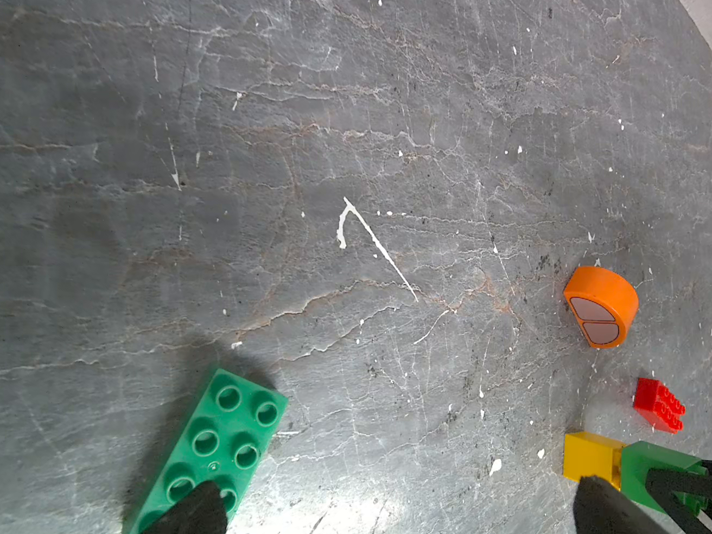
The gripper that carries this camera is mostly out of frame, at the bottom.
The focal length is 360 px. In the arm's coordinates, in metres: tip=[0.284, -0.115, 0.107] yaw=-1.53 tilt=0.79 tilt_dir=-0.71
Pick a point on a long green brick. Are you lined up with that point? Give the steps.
Long green brick: pixel (215, 443)
Where the gripper would land if it went straight down: (289, 426)
Offset right in the picture ~ -0.035 m
Offset up in the picture ~ 0.003 m
Picture right, in the arm's axes = (cos(yaw), sin(yaw)) = (cos(-1.53), sin(-1.53)) = (0.041, -0.999)
Picture up, in the arm's axes = (-sin(yaw), cos(yaw)) = (0.999, 0.041)
Move = offset right * picture right + offset up * picture up = -0.035 * (0.041, -0.999) + 0.003 * (0.999, 0.041) = (0.002, 0.035) m
Goal = tip + move = (0.284, -0.115) + (0.002, 0.035) = (0.286, -0.080) m
Distance to move = sqrt(0.002**2 + 0.035**2) = 0.035 m
Lined up (within 0.02 m)? 0.035 >= 0.02, so no
